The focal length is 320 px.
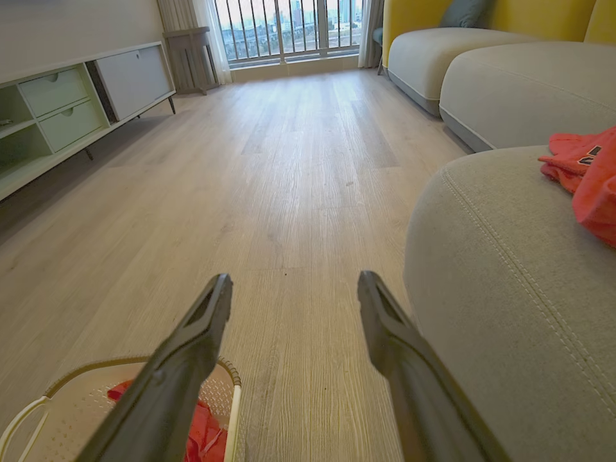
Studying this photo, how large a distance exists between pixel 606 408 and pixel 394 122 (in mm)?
1761

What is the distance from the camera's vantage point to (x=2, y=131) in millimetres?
1070

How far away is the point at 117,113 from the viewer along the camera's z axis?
5.651 feet

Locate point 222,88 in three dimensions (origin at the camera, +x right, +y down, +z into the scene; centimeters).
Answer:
(-92.2, -152.7, 336.9)

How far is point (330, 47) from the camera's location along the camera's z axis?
12.154 feet

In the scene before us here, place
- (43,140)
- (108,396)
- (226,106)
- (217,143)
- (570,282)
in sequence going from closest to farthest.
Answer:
(570,282)
(108,396)
(43,140)
(217,143)
(226,106)

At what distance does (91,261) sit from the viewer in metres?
0.97

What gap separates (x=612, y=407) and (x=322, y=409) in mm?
429

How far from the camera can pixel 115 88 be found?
171.0 centimetres

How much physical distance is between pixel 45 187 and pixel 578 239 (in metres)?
2.01

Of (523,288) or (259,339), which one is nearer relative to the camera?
(523,288)

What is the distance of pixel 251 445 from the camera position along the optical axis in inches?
19.79

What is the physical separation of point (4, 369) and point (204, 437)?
0.56 m

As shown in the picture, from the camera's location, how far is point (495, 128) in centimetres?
109.6

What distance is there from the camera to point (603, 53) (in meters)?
0.99

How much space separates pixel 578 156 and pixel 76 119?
72.02 inches

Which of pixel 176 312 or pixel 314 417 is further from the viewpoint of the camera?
pixel 176 312

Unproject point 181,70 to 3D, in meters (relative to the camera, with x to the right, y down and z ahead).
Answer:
(-1.296, -1.637, 3.172)

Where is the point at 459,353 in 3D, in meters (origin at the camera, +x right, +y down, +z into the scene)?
(0.172, 0.139, 0.370)

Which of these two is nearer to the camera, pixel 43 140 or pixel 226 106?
pixel 43 140

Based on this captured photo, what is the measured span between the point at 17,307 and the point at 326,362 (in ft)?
2.83

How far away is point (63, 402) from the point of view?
447 mm

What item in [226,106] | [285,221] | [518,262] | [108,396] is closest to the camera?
[518,262]
